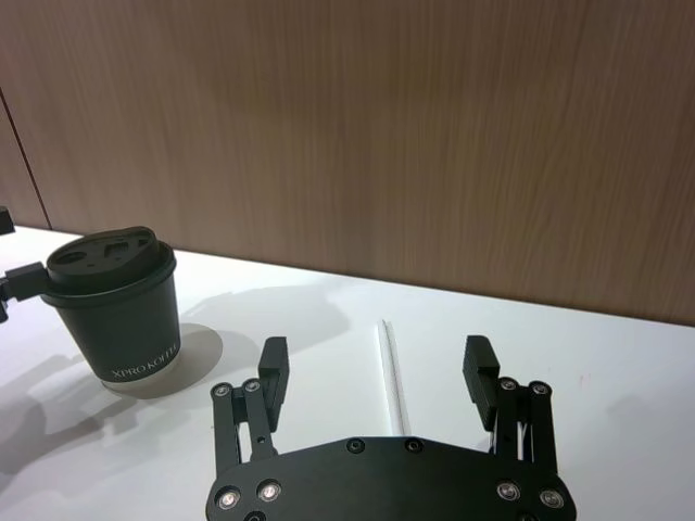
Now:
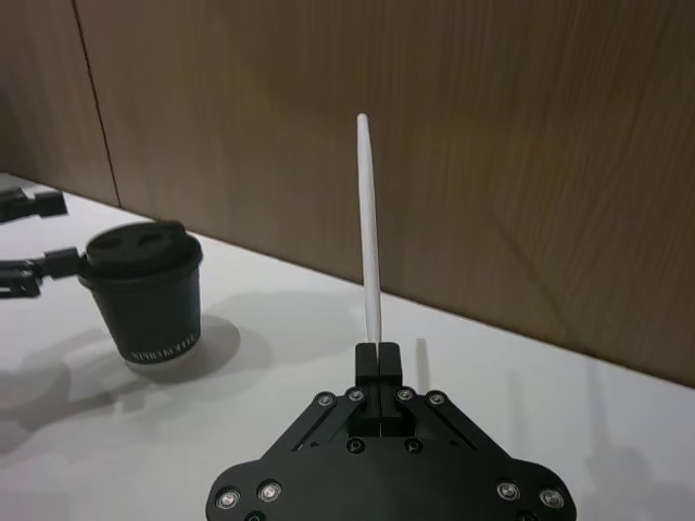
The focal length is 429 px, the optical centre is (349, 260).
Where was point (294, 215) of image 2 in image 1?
[251, 213]
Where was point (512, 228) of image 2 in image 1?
[470, 198]
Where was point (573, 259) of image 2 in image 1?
[529, 220]
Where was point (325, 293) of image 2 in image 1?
[298, 285]
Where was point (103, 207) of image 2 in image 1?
[31, 231]
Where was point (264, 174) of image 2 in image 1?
[214, 174]
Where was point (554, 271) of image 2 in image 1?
[513, 234]
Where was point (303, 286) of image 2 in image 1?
[275, 281]
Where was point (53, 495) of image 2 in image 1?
out of view
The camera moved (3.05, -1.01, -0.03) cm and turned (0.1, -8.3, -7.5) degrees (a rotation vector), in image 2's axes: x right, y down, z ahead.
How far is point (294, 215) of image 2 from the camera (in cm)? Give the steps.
Same point in image 1: (251, 213)
Lens distortion: small
Corrected for the turn = (251, 213) rotated by (-0.1, 8.3, 7.5) degrees = (321, 207)
Parallax in x = 321 − 294 = 27 px
Pixels from centre = 321 − 349 = -28 px
Depth = (focal length × move right − pixels from centre × move ahead) ÷ parallax = (429 × 3.05 − (-28) × (-0.03)) ÷ 27 = (1308.45 − 0.84) ÷ 27 = 1307.61 ÷ 27 = 48.4 cm
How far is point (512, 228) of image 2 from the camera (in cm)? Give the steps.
Same point in image 1: (470, 198)
Lens distortion: small
Corrected for the turn = (470, 198) rotated by (-0.1, 8.3, 7.5) degrees = (548, 217)
Parallax in x = 548 − 512 = 36 px
Pixels from centre = 548 − 349 = 199 px
Depth = (focal length × move right − pixels from centre × move ahead) ÷ parallax = (429 × 3.05 − 199 × (-0.03)) ÷ 36 = (1308.45 − (-5.97)) ÷ 36 = 1314.42 ÷ 36 = 36.5 cm
